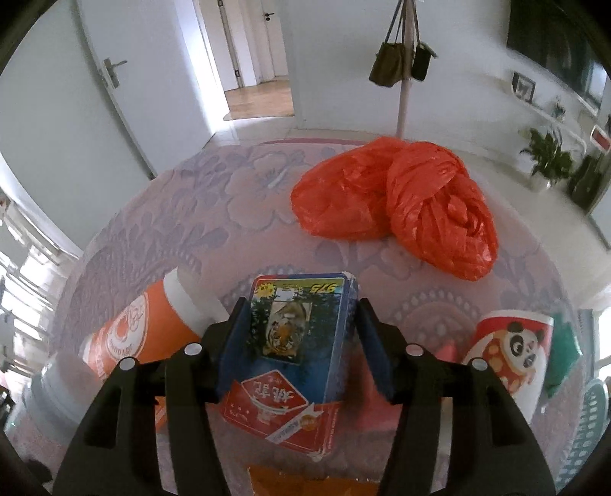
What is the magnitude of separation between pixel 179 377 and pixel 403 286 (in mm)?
131

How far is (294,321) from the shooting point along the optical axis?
0.103 meters

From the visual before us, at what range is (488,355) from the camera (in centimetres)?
7.6

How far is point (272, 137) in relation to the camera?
158.3 cm

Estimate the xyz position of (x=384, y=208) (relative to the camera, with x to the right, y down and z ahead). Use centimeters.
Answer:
(5.0, -2.6, 14.1)

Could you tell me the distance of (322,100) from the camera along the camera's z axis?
1.339 m

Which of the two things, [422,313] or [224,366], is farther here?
[422,313]

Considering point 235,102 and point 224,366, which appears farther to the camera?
point 235,102

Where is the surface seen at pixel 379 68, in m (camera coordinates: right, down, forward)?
(0.352, -0.857, 0.832)

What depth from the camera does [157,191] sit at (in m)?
0.224

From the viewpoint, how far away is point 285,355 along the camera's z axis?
96 mm

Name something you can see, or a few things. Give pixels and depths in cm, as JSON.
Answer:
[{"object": "card box", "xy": [294, 343], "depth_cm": 9.8}]

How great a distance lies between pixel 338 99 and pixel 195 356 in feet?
5.299

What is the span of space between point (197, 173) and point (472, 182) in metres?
0.255

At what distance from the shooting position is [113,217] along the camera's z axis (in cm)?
21.9

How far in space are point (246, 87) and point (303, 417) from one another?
3251 millimetres

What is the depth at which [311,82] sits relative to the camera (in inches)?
48.79
